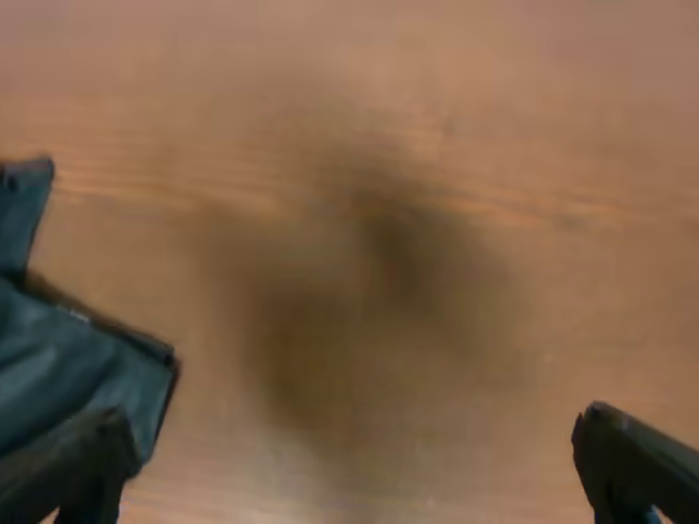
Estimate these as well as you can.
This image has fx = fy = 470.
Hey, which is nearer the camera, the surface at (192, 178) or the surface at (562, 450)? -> The surface at (562, 450)
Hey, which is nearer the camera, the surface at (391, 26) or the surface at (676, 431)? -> The surface at (676, 431)
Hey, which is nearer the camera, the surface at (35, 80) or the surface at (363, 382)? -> The surface at (363, 382)
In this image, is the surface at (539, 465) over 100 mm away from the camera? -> Yep
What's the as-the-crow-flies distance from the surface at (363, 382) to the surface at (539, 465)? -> 101 mm
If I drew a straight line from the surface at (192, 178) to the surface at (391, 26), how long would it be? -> 190 mm
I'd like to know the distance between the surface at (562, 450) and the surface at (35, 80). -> 420 mm
